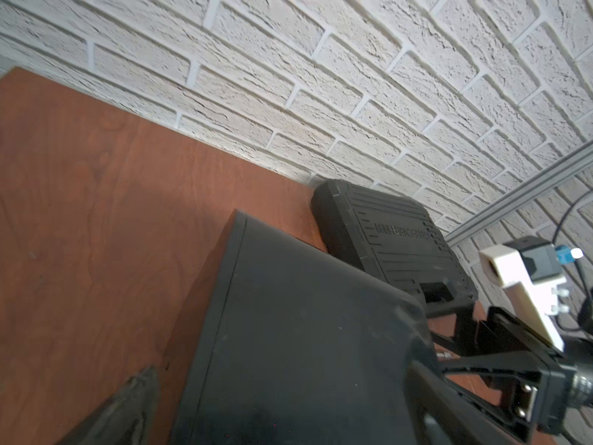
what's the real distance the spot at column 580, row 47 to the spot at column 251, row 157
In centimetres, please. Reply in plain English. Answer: The distance of the spot at column 580, row 47 from the spot at column 251, row 157 is about 62.8 cm.
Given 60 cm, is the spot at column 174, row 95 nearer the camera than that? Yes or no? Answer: Yes.
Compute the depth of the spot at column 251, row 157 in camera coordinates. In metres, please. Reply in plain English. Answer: From the viewpoint of this photo, the spot at column 251, row 157 is 0.554 m away.
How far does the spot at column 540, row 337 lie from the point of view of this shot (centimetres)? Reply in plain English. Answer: The range from the camera to the spot at column 540, row 337 is 26.1 cm.
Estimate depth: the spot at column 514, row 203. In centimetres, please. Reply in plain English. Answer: Measured from the camera, the spot at column 514, row 203 is 75.1 cm away.
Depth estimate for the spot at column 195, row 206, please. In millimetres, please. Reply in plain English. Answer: The z-distance from the camera to the spot at column 195, row 206 is 388 mm.
